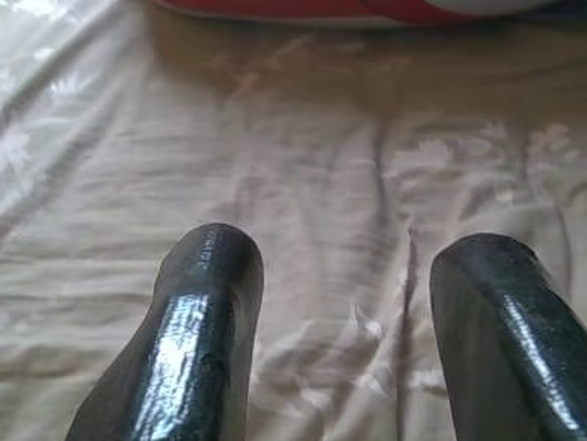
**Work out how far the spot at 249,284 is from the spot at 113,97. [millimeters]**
574mm

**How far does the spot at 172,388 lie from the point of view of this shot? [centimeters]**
6.0cm

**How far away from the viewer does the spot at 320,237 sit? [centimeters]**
48.7cm

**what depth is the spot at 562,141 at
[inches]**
21.4in

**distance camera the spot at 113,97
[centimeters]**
61.6cm

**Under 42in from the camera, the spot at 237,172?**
yes

